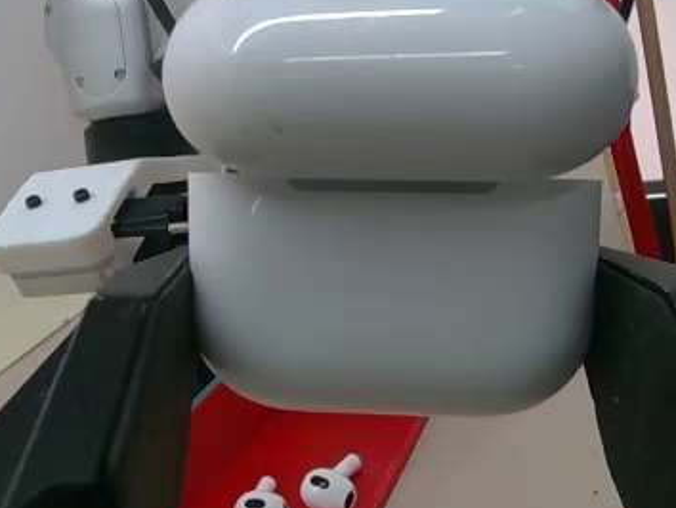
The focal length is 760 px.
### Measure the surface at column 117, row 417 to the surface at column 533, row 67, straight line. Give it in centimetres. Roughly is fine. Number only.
5

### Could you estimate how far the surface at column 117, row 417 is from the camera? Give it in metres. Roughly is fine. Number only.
0.06

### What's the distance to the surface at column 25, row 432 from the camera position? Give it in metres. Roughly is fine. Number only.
0.06

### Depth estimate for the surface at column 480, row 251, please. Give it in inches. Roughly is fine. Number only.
3

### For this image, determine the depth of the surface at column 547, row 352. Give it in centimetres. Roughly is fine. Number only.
9

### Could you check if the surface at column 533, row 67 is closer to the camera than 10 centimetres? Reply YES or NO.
YES

